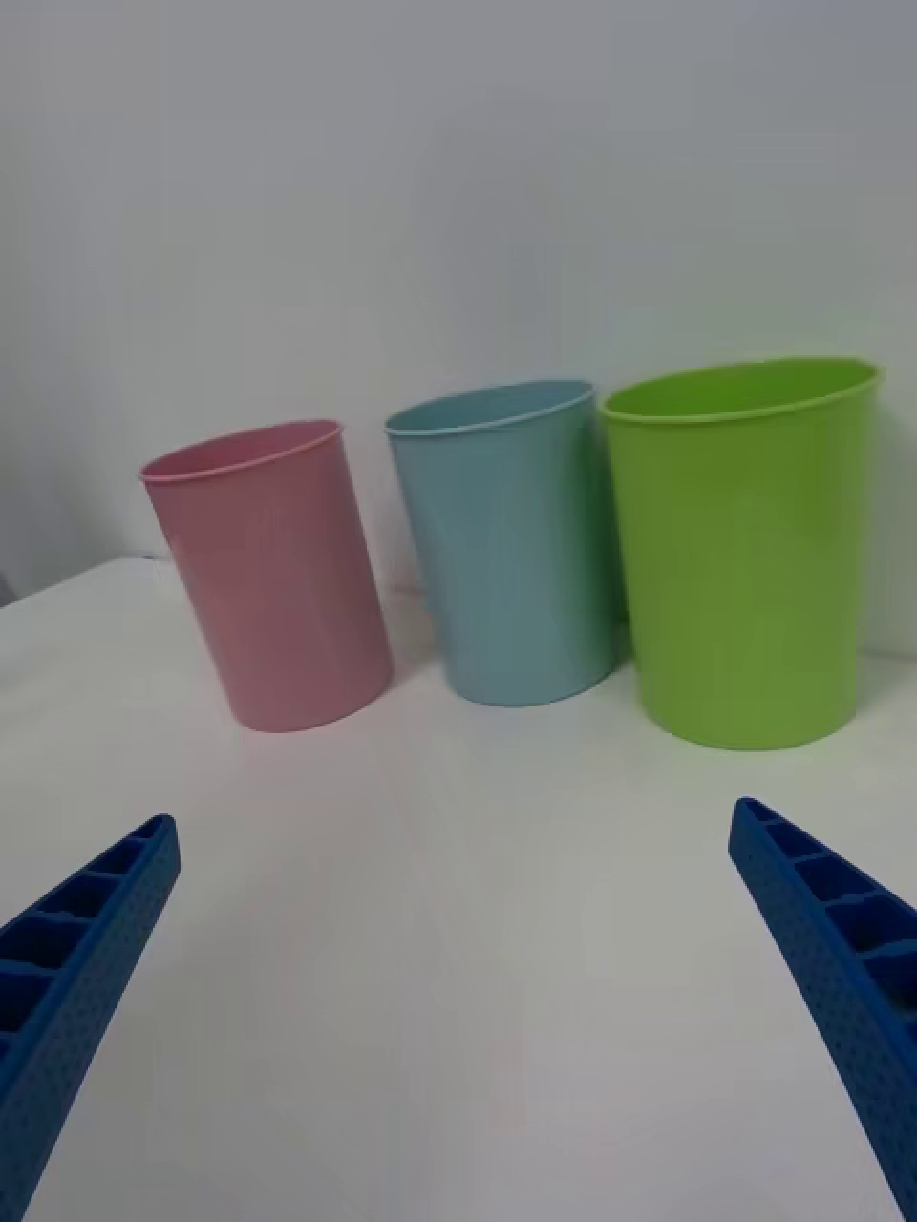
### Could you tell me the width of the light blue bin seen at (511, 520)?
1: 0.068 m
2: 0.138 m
2

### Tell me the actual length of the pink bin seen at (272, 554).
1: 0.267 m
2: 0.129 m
1

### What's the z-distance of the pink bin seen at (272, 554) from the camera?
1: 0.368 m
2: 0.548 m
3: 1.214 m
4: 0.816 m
2

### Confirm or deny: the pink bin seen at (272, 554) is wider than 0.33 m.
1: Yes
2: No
2

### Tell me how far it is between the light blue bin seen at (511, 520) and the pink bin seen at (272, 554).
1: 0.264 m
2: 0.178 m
2

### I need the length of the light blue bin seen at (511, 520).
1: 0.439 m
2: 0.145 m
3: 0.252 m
3

